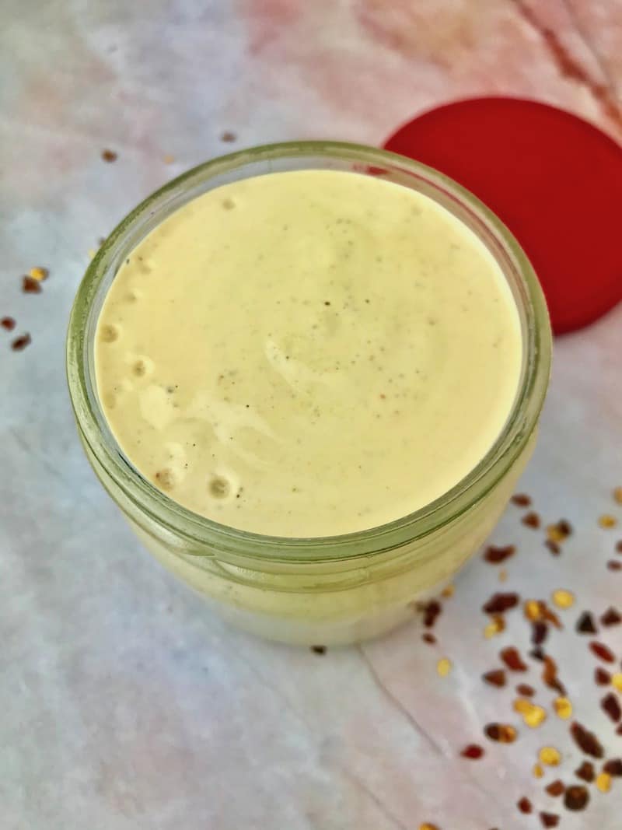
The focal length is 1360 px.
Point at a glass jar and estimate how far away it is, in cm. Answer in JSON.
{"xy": [316, 565], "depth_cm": 19.1}
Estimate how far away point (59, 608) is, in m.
0.240
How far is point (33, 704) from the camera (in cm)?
23.1
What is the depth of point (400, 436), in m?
0.199
